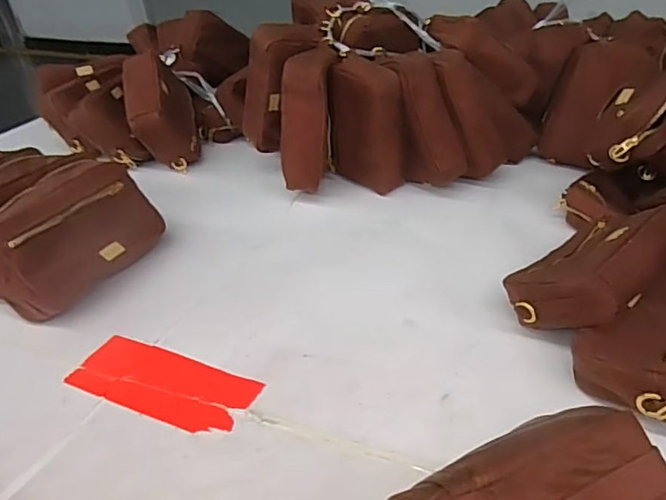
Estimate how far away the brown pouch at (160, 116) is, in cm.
91.4
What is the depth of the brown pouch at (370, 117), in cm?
78.1
